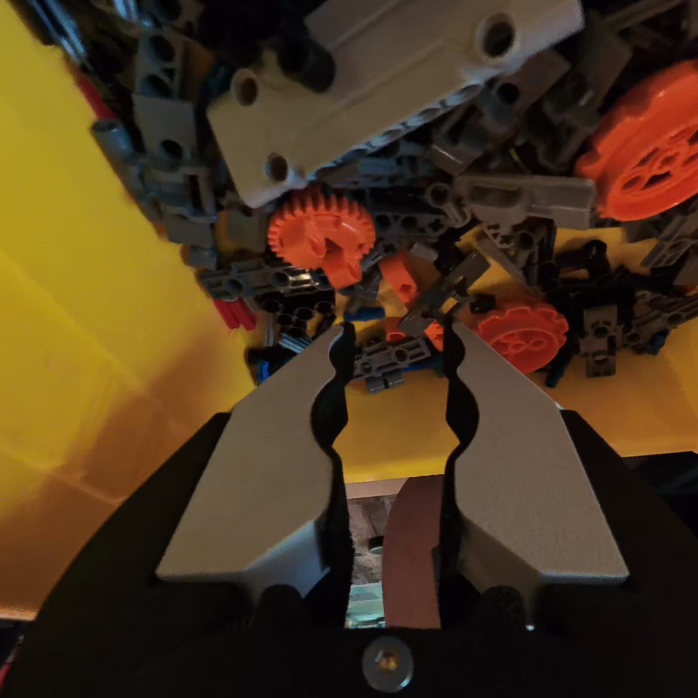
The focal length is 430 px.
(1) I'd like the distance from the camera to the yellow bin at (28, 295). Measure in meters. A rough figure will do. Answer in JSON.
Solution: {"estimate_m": 0.09}
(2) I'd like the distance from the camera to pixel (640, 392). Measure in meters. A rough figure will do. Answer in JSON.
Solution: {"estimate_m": 0.17}
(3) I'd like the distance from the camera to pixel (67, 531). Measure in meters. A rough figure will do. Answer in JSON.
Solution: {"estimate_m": 0.10}
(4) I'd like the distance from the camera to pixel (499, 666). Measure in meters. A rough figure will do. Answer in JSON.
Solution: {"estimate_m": 0.05}
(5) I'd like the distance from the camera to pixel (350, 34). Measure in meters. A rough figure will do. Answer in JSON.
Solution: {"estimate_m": 0.08}
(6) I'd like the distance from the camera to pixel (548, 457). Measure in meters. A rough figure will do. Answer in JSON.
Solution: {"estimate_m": 0.08}
